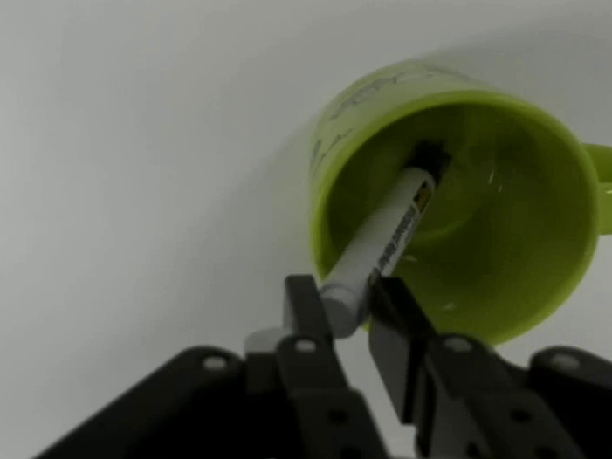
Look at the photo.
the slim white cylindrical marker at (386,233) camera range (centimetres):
19.6
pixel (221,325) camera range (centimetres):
32.7
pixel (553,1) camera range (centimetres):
28.0
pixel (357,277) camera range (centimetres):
17.1
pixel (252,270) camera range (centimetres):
31.7
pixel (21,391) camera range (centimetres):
33.8
